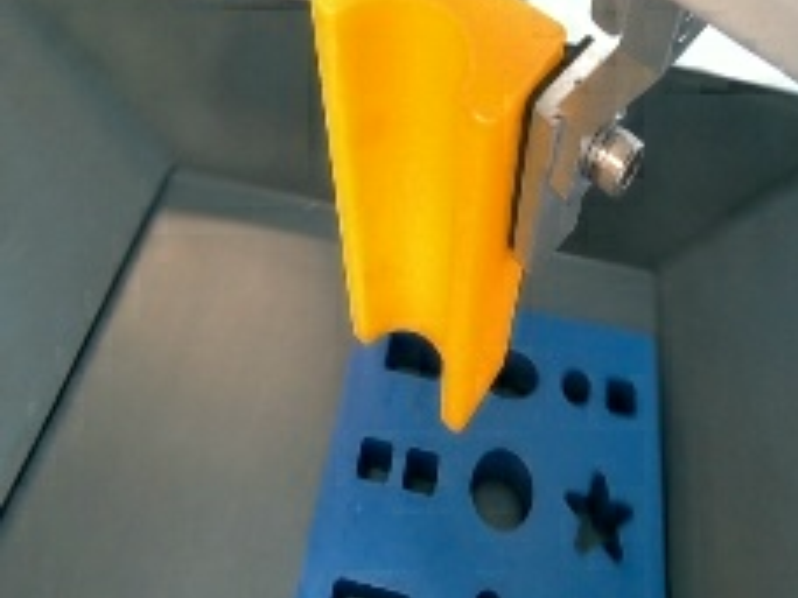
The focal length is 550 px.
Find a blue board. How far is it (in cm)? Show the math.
Location: (516, 557)
Endpoints: (316, 512), (659, 512)
Size in the image = 659 - 316 = 343 px
Actual size ~ 23.0 cm
Distance = focal length * actual size / size in the image = 550 * 23.0 / 343 = 36.9 cm
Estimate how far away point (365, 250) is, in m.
0.16
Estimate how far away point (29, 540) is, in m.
0.40
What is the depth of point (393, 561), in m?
0.35
